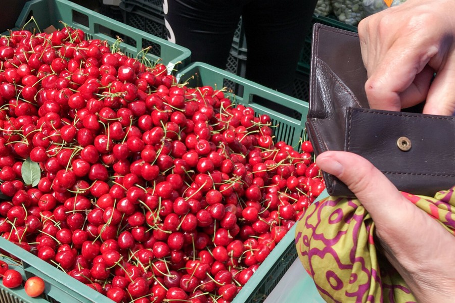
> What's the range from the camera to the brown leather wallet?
It's 0.368 metres away.
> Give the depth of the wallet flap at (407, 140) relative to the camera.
Close to 0.372 metres.
